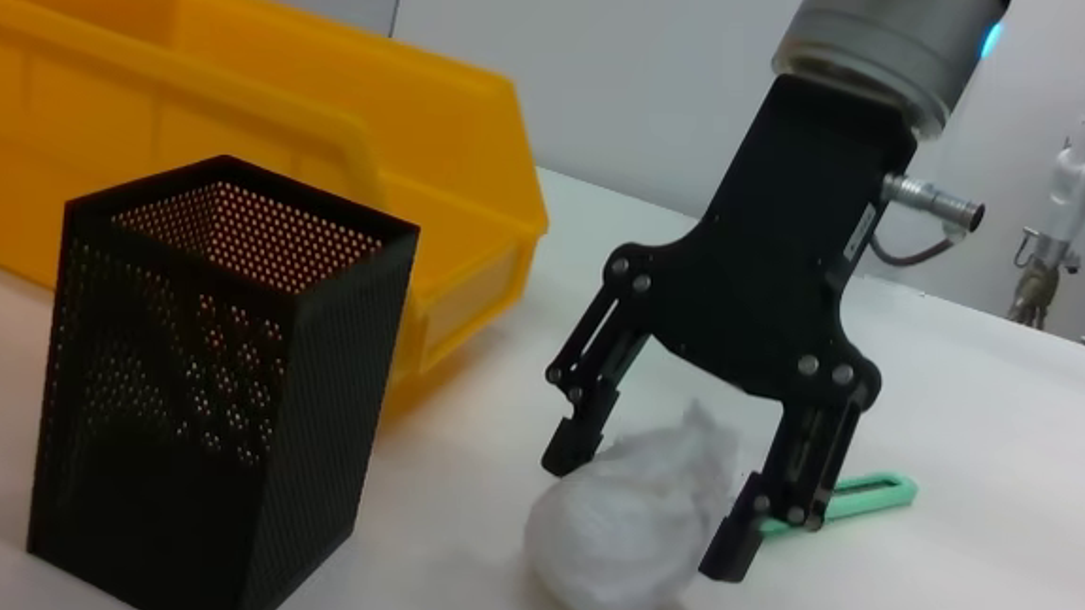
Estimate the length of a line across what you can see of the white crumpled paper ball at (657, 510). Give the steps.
Actual span ≈ 7.3 cm
Opposite edges: (547, 588), (737, 455)
Span in the image = √((737 − 547)² + (588 − 455)²) = 232 px
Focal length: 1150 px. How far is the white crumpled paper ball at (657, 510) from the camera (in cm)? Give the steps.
Distance from the camera = focal length × actual span / span in the image = 1150 × 7.3 / 232 = 36.2 cm
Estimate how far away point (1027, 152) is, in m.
2.356
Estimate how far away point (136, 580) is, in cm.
32.1
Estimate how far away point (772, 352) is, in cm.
32.9
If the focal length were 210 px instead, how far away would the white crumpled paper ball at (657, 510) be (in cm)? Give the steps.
Distance from the camera = focal length × actual span / span in the image = 210 × 7.3 / 232 = 6.6 cm
